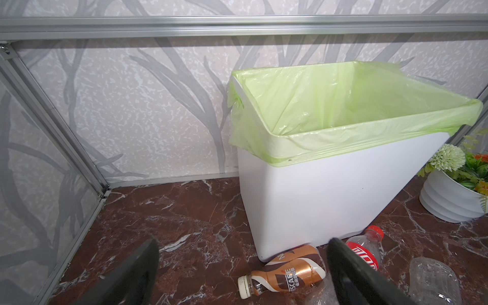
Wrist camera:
hand lateral shift for the brown coffee bottle at pixel (285, 274): 0.08 metres to the right
EE vertical move in image to aim at the brown coffee bottle at pixel (285, 274): Down
the brown coffee bottle at pixel (285, 274) depth along approach from the gripper tips: 0.12 metres
